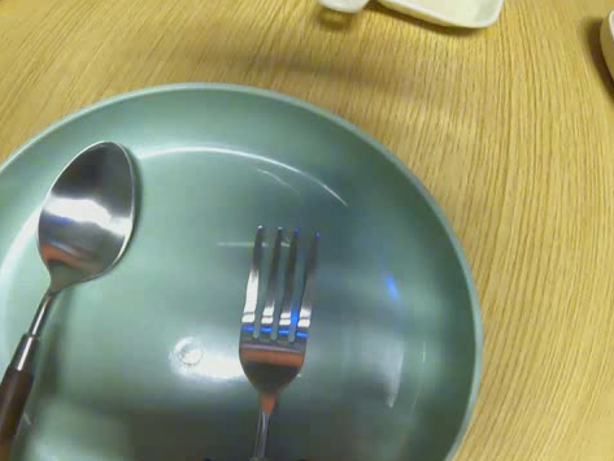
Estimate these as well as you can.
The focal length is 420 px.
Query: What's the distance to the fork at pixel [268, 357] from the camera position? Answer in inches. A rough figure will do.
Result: 6 in or so.
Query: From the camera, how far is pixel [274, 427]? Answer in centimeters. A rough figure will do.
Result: Estimated at 15 cm.
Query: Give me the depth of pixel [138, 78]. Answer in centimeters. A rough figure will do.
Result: Roughly 19 cm.
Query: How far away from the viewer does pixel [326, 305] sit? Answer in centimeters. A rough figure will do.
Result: I'd say 16 cm.
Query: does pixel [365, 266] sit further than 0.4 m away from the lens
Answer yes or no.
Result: No
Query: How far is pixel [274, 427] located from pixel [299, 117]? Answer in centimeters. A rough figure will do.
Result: Approximately 14 cm.
